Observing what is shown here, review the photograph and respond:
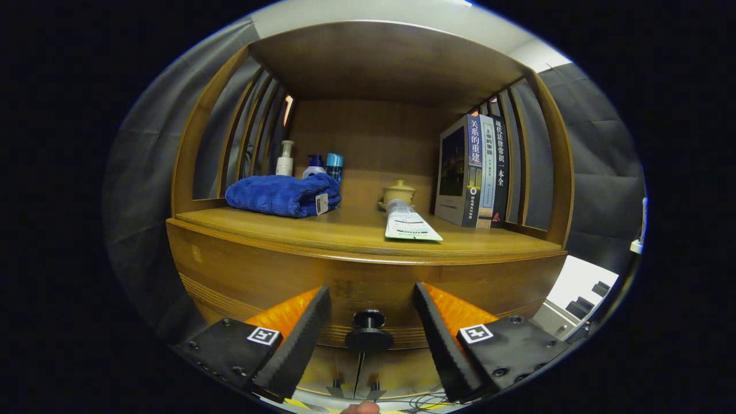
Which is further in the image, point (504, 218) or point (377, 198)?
point (377, 198)

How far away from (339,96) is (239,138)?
1.154 ft

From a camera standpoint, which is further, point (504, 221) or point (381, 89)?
point (381, 89)

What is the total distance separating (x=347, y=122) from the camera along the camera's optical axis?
49.7 cm

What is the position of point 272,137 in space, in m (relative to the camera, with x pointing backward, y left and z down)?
(-0.405, 0.261, -0.233)

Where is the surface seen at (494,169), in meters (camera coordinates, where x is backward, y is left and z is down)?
(-0.300, -0.236, -0.100)

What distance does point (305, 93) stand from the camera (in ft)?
1.431

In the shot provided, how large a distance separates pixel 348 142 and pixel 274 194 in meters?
0.331

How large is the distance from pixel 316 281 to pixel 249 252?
6.9cm

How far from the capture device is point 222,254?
140 mm

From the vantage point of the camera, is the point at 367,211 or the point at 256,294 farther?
the point at 367,211

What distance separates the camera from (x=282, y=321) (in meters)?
0.083

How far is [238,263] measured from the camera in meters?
0.141

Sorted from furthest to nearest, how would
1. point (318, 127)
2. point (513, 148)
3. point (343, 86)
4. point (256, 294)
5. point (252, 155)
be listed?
1. point (318, 127)
2. point (343, 86)
3. point (252, 155)
4. point (513, 148)
5. point (256, 294)

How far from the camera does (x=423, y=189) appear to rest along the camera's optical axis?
20.56 inches

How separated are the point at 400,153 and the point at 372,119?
0.148m

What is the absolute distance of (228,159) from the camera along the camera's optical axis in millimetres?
261

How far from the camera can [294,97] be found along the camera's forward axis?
0.451 metres

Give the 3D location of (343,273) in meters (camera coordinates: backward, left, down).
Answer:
(-0.141, 0.023, 0.054)

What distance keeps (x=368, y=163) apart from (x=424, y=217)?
0.241m

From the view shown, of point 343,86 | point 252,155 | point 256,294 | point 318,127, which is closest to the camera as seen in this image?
point 256,294

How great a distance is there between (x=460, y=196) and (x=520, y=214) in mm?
130

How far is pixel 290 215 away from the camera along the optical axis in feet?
0.825
